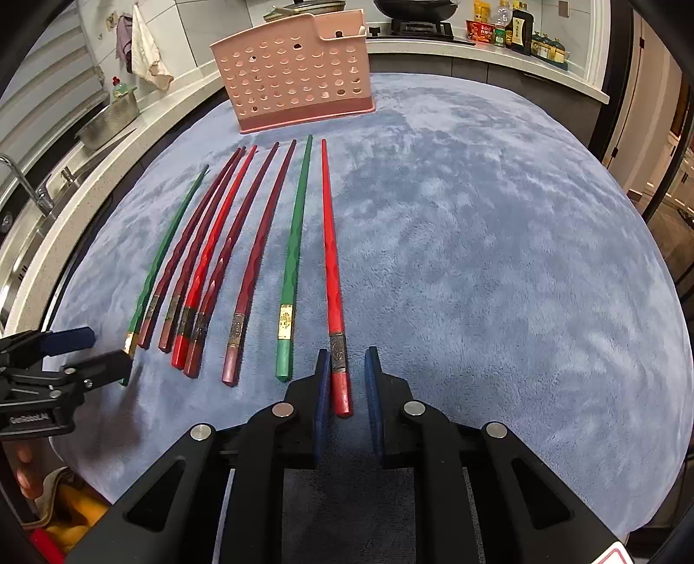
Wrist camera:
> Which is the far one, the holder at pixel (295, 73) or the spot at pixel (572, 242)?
the holder at pixel (295, 73)
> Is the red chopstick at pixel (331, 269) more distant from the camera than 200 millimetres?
no
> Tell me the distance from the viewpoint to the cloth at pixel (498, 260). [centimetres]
14.1 centimetres
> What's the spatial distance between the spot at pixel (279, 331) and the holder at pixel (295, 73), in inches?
11.4 inches
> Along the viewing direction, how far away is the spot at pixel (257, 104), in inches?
10.4 inches
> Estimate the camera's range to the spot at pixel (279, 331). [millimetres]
133 millimetres
